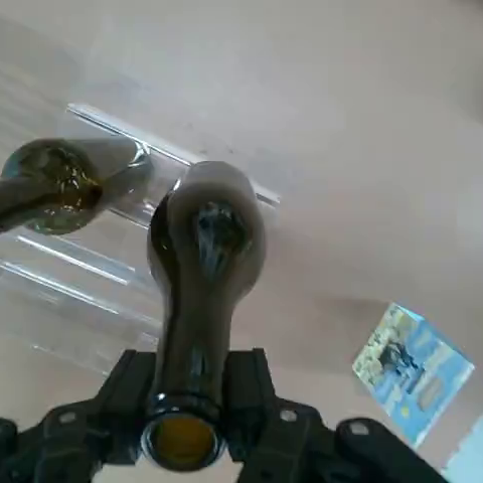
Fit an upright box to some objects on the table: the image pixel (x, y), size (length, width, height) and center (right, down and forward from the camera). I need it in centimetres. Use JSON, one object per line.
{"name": "blue printed box", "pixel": [409, 367], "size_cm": [12.2, 3.7, 15.0], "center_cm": [21.2, 16.0, 52.3]}

